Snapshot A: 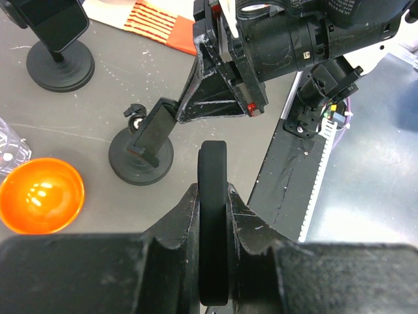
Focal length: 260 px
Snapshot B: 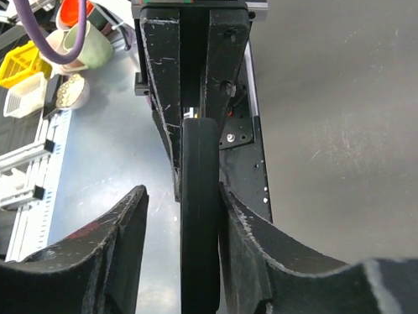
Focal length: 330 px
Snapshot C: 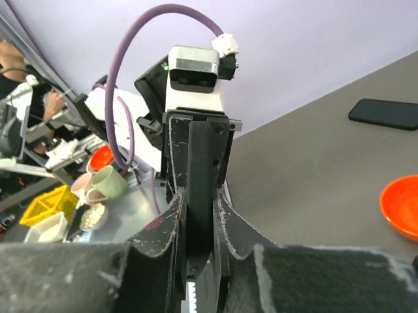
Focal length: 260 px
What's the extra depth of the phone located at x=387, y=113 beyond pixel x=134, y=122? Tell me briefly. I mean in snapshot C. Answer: Just about 6.5 in.
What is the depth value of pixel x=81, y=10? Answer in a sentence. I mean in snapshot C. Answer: I'd estimate 23.9 in.
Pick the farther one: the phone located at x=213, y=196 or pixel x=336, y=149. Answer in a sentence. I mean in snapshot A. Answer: I think pixel x=336, y=149.
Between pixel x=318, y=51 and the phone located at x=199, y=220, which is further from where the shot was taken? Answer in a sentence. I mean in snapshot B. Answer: It would be pixel x=318, y=51.
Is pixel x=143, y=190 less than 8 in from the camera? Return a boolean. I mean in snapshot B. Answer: true
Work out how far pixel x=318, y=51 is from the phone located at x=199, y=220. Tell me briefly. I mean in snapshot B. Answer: Estimated: 19.7 in.
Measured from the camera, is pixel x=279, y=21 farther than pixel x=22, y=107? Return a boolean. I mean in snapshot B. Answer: false
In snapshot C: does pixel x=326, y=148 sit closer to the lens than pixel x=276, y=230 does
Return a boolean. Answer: false
